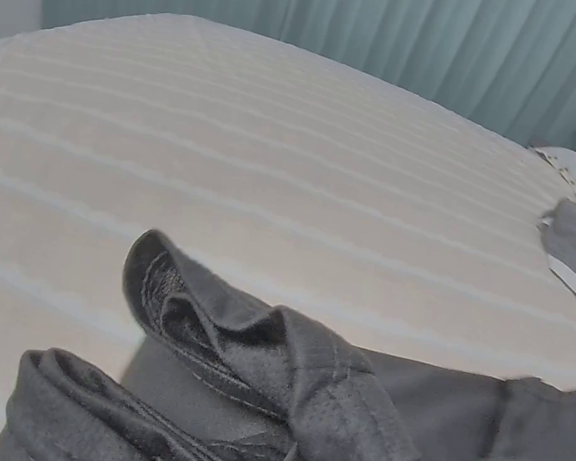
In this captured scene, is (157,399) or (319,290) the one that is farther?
(319,290)

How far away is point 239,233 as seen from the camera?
0.280 meters

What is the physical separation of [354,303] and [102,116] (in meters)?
0.376

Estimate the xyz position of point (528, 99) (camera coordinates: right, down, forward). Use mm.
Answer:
(1122, -664, 1252)

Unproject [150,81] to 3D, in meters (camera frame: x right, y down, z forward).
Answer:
(-0.230, -0.245, 0.507)

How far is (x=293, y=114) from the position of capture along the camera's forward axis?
1.760 feet

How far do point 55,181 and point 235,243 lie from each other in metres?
0.183

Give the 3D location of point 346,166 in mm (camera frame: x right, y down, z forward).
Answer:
(78, -87, 435)

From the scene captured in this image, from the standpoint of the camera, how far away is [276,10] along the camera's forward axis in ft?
4.557

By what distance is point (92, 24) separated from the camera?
782 millimetres

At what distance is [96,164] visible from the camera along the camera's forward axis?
1.009 feet

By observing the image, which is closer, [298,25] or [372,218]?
[372,218]

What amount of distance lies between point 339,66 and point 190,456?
1.170m

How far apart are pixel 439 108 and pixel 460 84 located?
45.0 cm

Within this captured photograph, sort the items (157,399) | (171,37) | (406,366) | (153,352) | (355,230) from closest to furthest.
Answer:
(157,399), (153,352), (406,366), (355,230), (171,37)

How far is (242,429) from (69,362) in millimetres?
96

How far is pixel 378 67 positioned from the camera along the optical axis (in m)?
1.408

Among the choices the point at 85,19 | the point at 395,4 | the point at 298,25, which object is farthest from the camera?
the point at 85,19

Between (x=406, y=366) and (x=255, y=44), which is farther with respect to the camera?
(x=255, y=44)

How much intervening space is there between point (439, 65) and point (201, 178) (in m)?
1.436

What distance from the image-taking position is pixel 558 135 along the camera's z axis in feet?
4.224

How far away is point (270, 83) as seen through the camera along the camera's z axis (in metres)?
0.649

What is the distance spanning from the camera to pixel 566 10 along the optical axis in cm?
96.1
